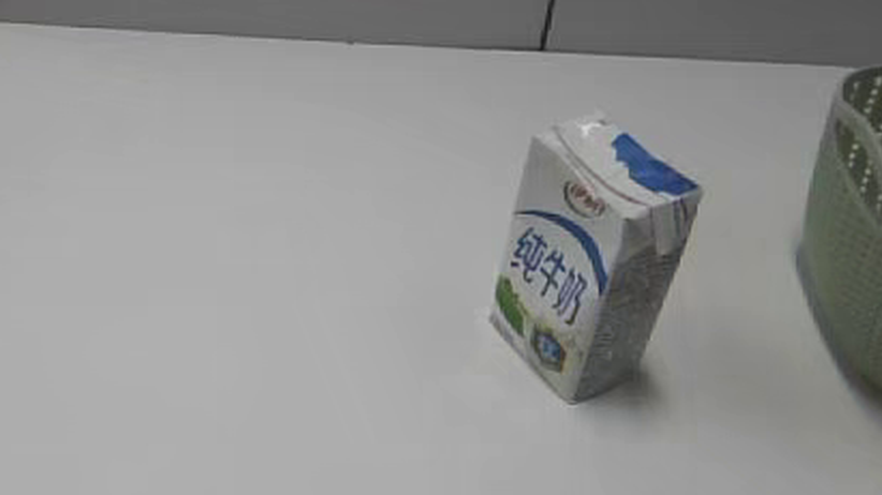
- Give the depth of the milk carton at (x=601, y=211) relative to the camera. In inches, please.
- Roughly 16.6 in.
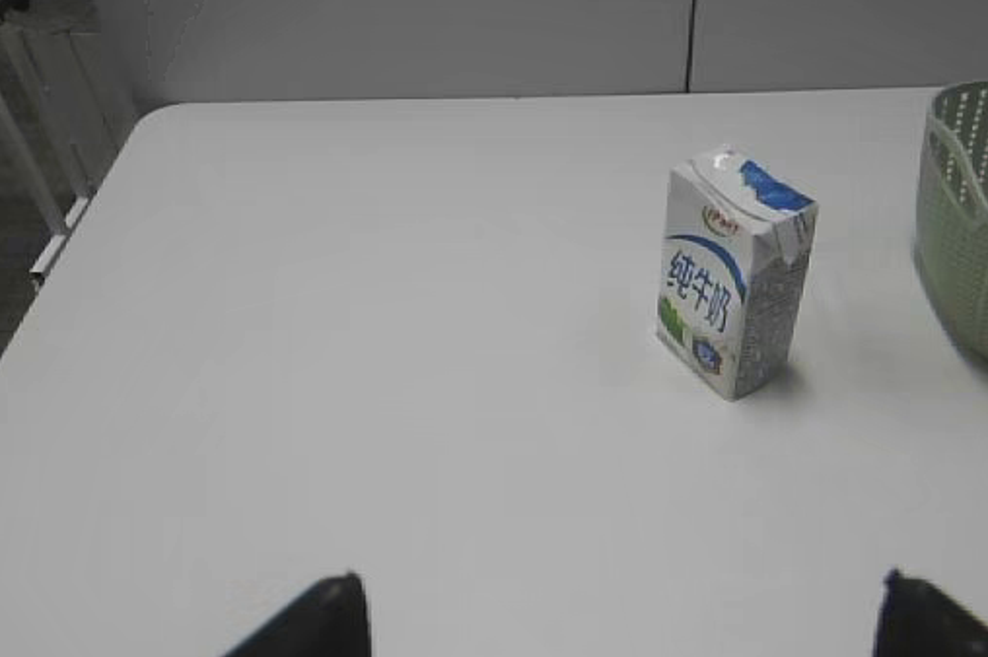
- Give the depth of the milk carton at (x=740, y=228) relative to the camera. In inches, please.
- Roughly 16.9 in.
